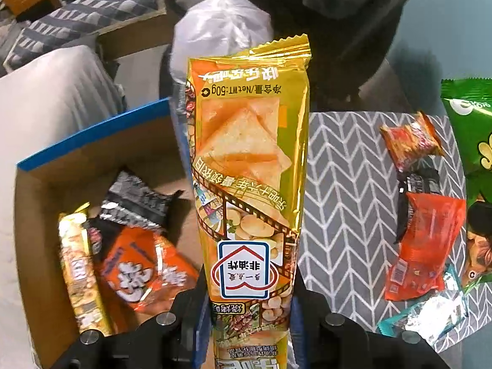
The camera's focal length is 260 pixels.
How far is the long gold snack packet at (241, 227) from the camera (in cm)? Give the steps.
Real span ≈ 3.5 cm
Opposite edges: (199, 226), (300, 229)
Span in the image = sqrt((300 - 199)^2 + (229 - 226)^2) = 101 px
Depth = focal length * real span / span in the image = 260 * 3.5 / 101 = 9.0 cm
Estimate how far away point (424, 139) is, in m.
0.29
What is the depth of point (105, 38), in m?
1.07
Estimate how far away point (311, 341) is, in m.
0.07
